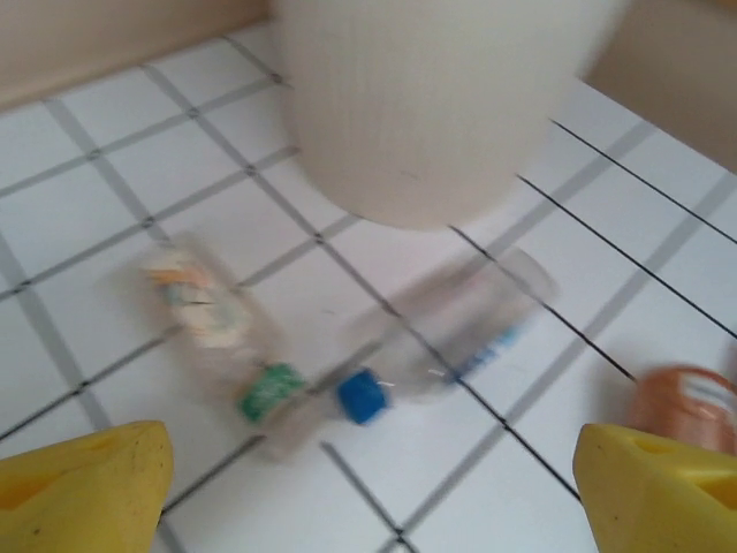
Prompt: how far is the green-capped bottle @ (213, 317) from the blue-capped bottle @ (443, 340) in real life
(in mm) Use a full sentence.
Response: Measured point to point, the blue-capped bottle @ (443, 340) and the green-capped bottle @ (213, 317) are 160 millimetres apart.

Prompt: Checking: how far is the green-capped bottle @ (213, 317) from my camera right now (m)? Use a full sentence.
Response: Measured from the camera, the green-capped bottle @ (213, 317) is 0.27 metres away.

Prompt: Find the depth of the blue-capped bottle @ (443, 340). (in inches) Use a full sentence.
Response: The blue-capped bottle @ (443, 340) lies at roughly 13 inches from the camera.

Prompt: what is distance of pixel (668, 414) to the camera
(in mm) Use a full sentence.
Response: Measured from the camera, pixel (668, 414) is 266 millimetres away.

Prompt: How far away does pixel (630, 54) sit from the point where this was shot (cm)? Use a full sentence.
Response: From the lens, pixel (630, 54) is about 54 centimetres away.

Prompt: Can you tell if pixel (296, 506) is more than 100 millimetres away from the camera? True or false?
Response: True

